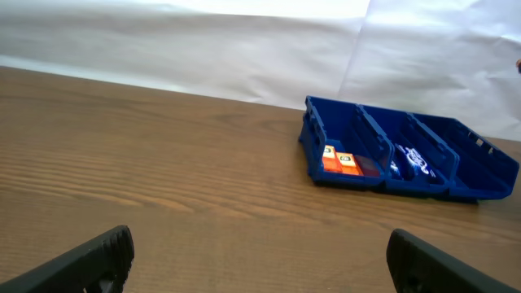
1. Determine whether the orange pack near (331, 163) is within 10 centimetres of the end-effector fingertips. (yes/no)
No
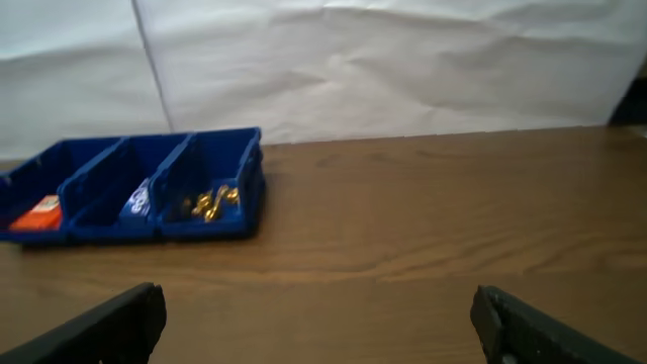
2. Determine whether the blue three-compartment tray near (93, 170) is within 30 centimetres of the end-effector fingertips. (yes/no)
No
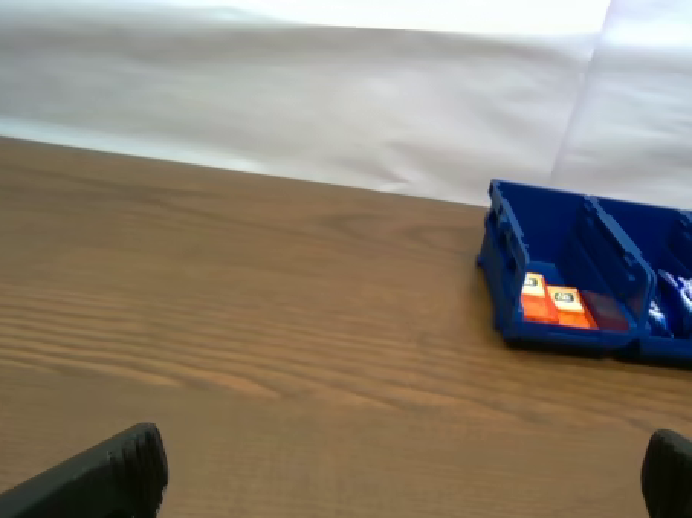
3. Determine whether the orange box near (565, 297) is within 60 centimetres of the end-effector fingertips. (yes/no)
Yes
